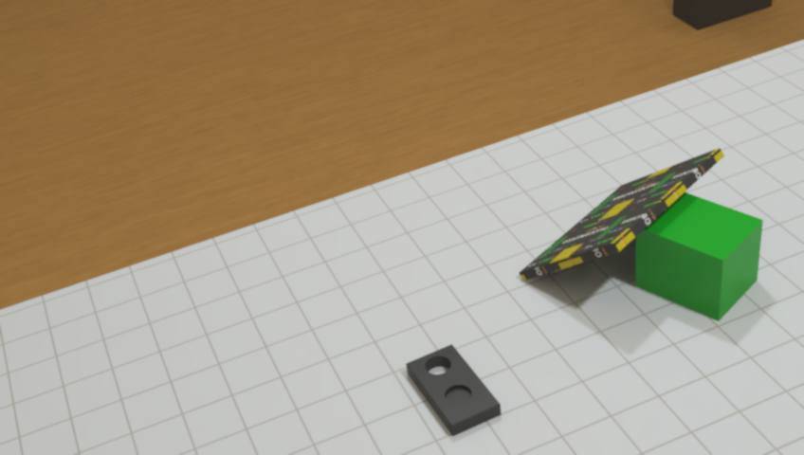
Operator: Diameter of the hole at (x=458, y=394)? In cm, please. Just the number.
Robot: 1.9
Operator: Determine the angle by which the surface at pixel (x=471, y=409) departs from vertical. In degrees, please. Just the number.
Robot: 89
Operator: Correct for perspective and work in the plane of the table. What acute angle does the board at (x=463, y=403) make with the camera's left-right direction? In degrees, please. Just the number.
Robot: 64
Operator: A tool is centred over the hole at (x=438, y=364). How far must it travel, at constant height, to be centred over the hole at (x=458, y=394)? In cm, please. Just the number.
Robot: 3.3
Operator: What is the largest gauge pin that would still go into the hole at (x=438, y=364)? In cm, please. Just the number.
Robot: 1.9
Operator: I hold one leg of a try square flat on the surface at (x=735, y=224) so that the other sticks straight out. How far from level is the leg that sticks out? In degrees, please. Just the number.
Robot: 90
